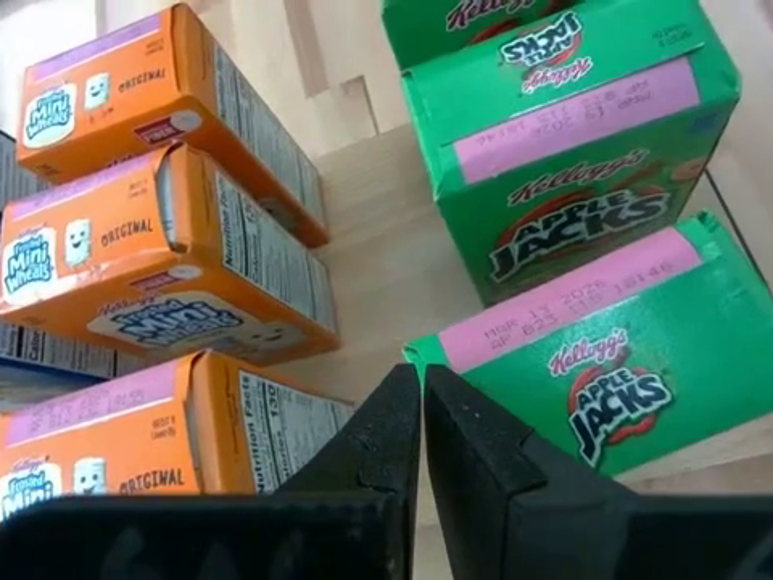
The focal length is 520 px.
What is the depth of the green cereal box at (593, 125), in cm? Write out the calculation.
Physical size ≈ 7.1 cm
Edges: (433, 194), (731, 66)
Size in the image = √((731 - 433)² + (194 - 66)²) = 324 px
Depth = focal length × physical size / size in the image = 520 × 7.1 / 324 = 11.4 cm
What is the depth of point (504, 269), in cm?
18.3
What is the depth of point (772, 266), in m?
0.247
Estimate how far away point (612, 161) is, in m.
0.130
